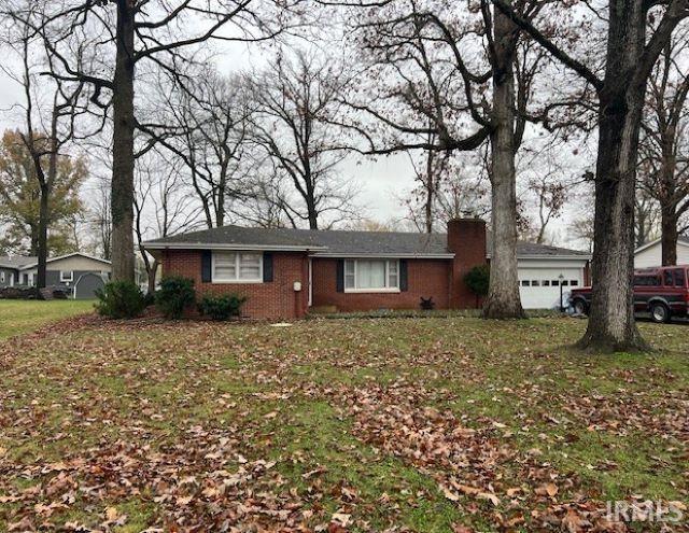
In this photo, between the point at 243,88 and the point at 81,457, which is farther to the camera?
the point at 243,88

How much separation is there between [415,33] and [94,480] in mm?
12850

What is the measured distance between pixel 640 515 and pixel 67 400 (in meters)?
6.44

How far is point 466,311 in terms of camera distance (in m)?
19.1

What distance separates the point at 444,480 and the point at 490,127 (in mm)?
12284

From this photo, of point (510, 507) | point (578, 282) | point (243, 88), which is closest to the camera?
point (510, 507)

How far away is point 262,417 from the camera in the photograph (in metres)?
5.62

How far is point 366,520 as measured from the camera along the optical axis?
3.57 meters

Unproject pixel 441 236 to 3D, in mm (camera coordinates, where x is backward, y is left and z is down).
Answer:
(-25641, -5219, -1615)

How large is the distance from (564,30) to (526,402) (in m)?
11.7

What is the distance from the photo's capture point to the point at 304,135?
33562mm

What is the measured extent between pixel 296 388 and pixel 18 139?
1903 inches

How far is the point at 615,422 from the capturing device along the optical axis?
541cm

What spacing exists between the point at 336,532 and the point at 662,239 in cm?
2467

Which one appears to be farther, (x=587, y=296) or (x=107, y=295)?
(x=587, y=296)

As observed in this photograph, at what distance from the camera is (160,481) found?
13.5 ft

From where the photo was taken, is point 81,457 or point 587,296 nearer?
point 81,457

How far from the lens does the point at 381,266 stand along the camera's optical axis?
21047 millimetres

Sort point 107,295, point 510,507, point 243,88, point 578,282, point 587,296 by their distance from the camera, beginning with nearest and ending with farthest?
1. point 510,507
2. point 107,295
3. point 587,296
4. point 578,282
5. point 243,88

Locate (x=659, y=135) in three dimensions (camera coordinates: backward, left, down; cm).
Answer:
(-2120, -1395, -582)

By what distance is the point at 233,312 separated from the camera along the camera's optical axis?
15.5m

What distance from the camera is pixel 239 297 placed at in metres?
15.8

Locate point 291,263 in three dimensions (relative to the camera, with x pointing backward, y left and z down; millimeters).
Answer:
(-16938, 1886, -114)
